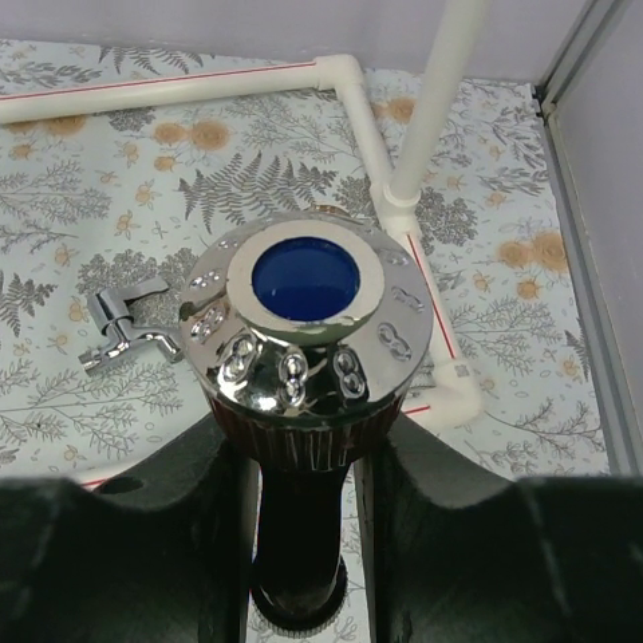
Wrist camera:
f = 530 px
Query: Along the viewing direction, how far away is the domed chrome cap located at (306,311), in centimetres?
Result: approximately 7.5 cm
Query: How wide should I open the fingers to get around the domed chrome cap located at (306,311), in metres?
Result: approximately 0.038 m
